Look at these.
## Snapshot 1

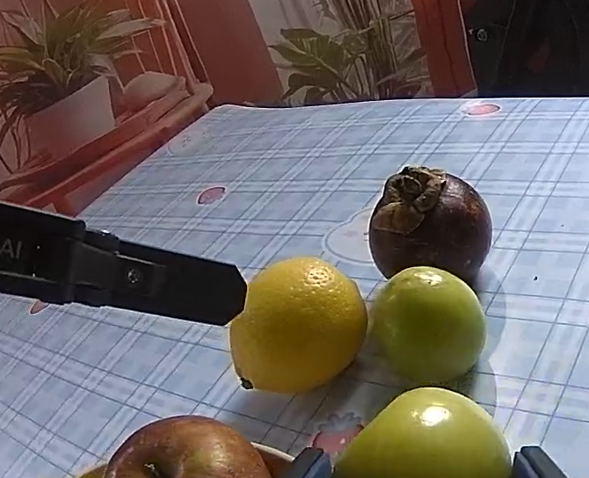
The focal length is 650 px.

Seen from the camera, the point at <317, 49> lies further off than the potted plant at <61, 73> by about 167 mm.
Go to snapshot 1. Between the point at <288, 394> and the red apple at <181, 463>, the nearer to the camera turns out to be the red apple at <181, 463>.
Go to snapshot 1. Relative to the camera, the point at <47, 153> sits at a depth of 968 mm.
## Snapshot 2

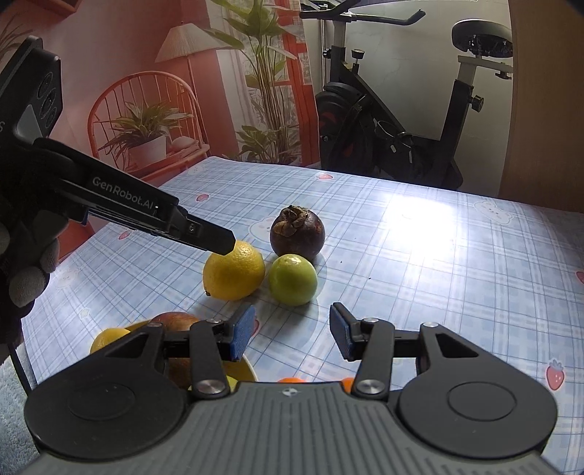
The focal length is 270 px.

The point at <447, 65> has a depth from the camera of 843 mm.
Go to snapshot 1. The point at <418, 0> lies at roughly 1148 mm from the camera.
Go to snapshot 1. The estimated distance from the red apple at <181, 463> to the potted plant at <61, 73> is 867 mm.
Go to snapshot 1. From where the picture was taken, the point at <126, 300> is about 177 mm away.
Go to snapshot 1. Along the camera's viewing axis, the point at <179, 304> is 187 mm out.
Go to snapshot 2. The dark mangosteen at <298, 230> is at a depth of 273 mm.
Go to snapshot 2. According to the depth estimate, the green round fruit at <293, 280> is 237 mm from the camera.
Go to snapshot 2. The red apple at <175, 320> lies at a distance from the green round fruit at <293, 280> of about 105 mm.
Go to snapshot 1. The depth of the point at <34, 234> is 136 mm.
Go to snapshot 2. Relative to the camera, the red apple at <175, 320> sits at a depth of 183 mm.
